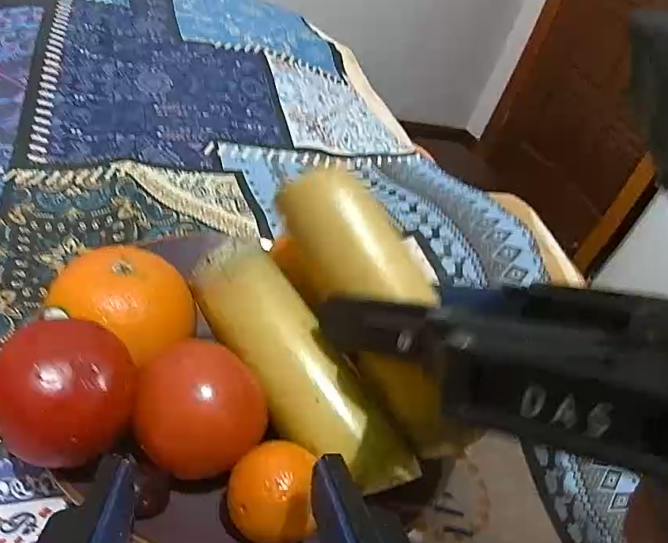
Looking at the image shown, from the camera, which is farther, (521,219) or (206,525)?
(521,219)

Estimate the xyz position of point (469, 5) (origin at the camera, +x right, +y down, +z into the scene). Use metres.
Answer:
(0.610, -1.096, 1.747)

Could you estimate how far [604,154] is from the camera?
174.5 cm

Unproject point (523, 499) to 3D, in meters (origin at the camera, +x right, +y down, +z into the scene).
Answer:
(0.100, 0.107, 0.210)

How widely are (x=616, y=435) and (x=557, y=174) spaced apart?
7.011 ft

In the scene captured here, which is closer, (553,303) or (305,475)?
(305,475)

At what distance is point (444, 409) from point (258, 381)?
0.270 ft

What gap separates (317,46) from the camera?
21.48 inches

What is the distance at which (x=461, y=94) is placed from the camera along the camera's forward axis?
6.974 feet

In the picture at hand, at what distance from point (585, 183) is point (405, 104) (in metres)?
0.826

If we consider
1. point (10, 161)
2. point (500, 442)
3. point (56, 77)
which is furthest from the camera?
point (56, 77)

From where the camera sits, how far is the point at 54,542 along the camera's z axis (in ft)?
0.223

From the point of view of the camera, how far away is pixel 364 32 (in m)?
1.624

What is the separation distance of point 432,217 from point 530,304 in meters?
0.162

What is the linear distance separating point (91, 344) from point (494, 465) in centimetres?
19.4

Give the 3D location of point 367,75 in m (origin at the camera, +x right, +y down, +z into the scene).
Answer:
(0.156, -0.757, 1.781)

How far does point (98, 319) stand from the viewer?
0.520 feet

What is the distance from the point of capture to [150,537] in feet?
0.407

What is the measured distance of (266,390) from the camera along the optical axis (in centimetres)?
16.8

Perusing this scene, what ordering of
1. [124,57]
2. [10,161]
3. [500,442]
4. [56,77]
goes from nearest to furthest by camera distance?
1. [500,442]
2. [10,161]
3. [56,77]
4. [124,57]

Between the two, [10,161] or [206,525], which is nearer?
[206,525]

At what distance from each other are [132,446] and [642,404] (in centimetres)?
15.2

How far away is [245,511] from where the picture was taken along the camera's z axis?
0.442 feet
